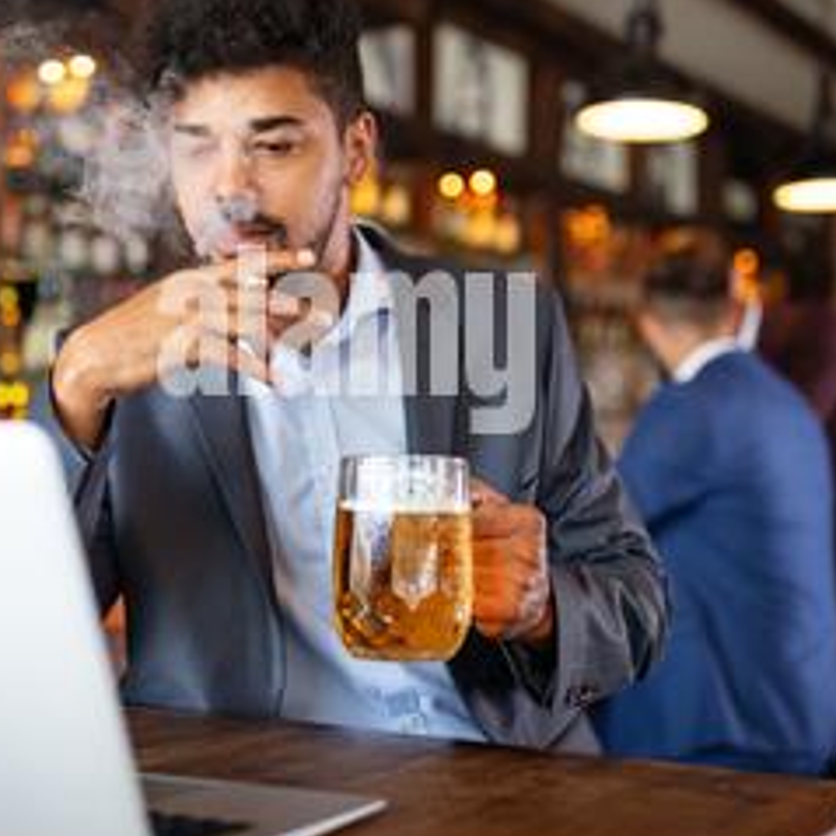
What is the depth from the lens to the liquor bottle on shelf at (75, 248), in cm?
473.8
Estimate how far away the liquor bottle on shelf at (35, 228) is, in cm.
468.4
